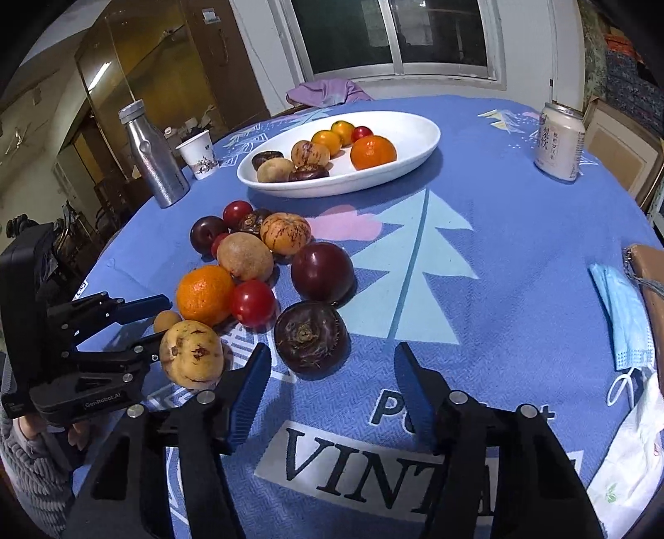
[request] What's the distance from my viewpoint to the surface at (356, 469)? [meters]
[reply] The surface at (356, 469) sits about 0.098 m away.
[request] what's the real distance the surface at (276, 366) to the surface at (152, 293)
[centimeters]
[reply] Roughly 18.3 cm.
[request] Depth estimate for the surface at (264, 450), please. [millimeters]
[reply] The surface at (264, 450) sits about 112 mm away.
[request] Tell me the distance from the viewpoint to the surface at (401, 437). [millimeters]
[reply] The depth is 105 mm.
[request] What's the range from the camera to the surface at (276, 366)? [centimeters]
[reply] I'd estimate 14.8 cm.
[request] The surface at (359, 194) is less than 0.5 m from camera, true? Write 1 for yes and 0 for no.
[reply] 1
